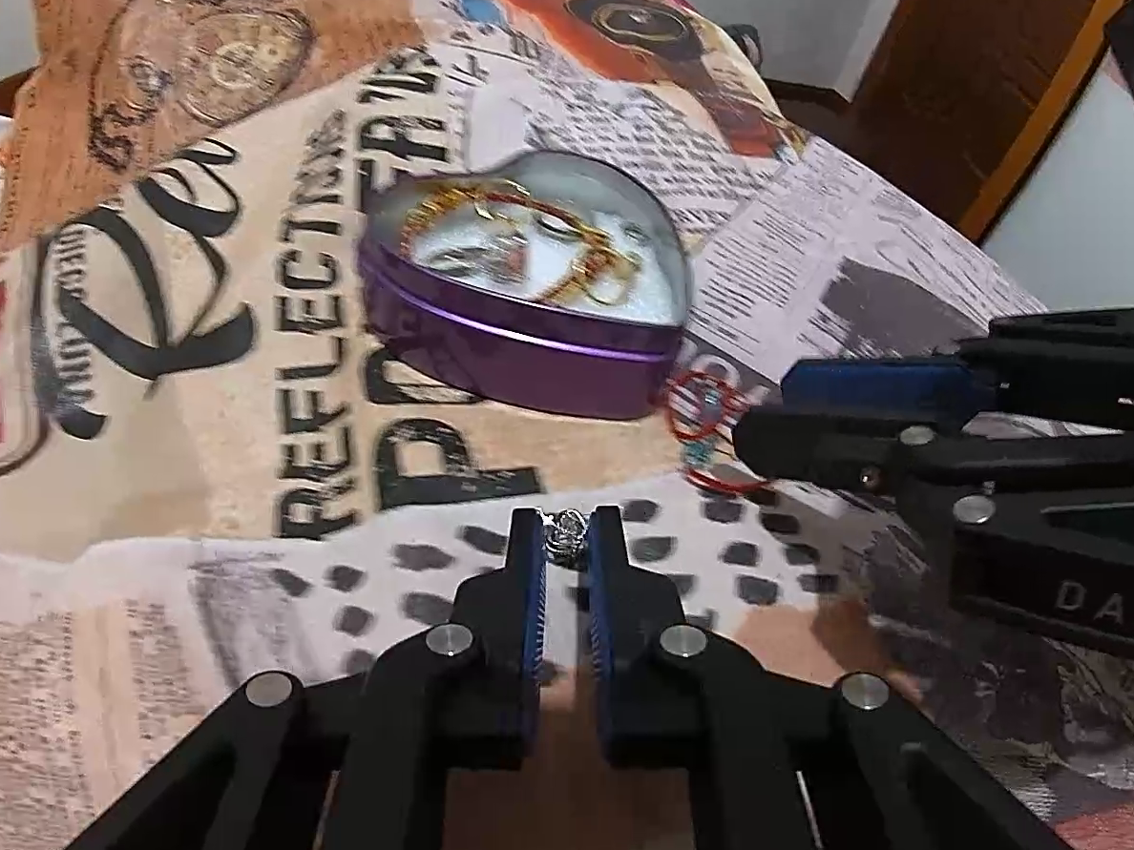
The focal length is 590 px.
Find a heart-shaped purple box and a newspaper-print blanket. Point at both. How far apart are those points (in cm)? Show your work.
Heart-shaped purple box: at (501, 347), depth ~ 15.1 cm
Newspaper-print blanket: at (151, 352), depth ~ 17.0 cm
Difference in the image plane ~ 13.1 cm
Depth difference = 17.0 - 15.1 = 1.9 cm
Total distance = sqrt(difference in the image plane**2 + depth difference**2) = sqrt(13.1**2 + 1.9**2) = 13.2 cm
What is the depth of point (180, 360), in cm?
16.4
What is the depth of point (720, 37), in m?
0.608
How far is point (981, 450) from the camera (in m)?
0.088
